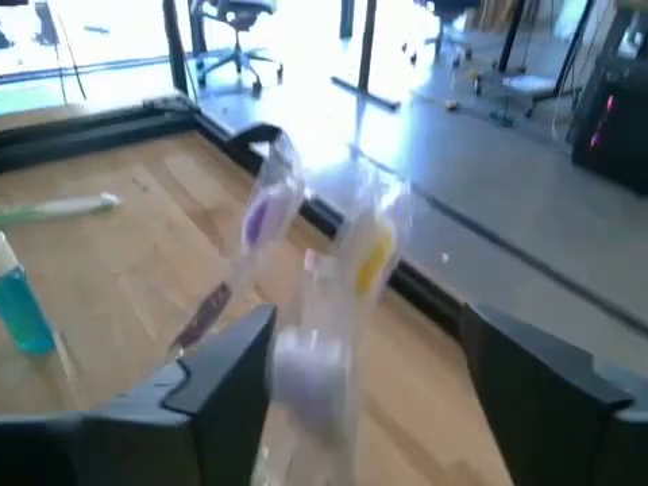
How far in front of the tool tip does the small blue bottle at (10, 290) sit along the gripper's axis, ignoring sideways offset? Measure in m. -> 0.147 metres ahead.
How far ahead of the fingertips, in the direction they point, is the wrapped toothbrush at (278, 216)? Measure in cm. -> Around 7.7 centimetres to go.
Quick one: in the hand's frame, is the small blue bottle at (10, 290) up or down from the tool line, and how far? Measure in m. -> In gripper coordinates, the vertical correction needed to align with the small blue bottle at (10, 290) is 0.068 metres down.
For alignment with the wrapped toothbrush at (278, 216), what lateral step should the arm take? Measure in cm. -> Roughly 3.4 centimetres left for the wrapped toothbrush at (278, 216).
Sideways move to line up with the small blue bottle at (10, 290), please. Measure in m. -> My estimate is 0.214 metres left.
